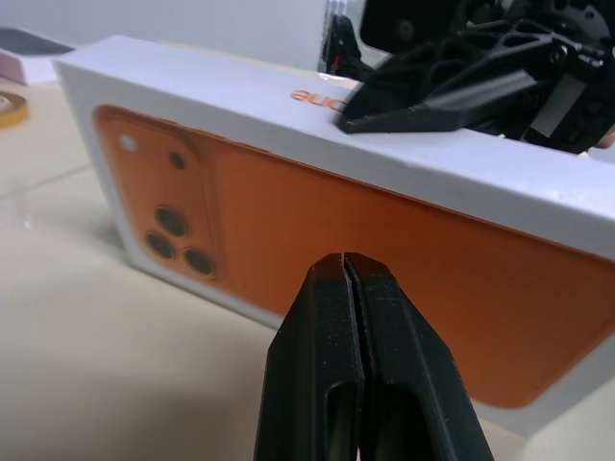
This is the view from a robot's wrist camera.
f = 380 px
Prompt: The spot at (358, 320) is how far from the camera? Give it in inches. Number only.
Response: 2.6

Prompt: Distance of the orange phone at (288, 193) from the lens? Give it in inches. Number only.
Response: 4.3

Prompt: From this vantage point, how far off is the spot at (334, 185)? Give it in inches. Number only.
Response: 4.0

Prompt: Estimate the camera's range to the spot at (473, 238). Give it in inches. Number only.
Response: 3.7

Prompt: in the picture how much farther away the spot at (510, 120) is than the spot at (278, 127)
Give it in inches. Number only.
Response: 0.8

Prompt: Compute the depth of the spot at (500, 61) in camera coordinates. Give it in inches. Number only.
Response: 4.0

